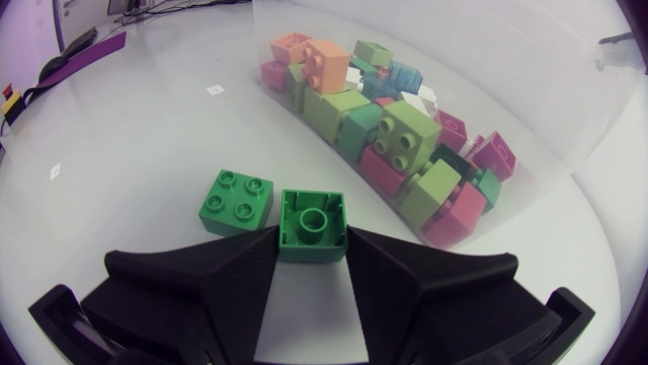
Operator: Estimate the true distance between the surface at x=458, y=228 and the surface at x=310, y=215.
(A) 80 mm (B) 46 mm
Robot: (A) 80 mm
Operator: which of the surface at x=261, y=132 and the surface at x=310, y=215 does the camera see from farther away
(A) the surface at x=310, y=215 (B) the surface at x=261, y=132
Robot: (B) the surface at x=261, y=132
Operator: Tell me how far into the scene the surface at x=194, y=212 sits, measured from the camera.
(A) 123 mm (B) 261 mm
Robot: (A) 123 mm
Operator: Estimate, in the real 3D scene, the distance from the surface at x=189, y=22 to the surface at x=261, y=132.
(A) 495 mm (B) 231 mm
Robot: (A) 495 mm
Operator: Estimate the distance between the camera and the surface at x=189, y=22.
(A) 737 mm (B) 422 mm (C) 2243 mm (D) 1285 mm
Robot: (B) 422 mm
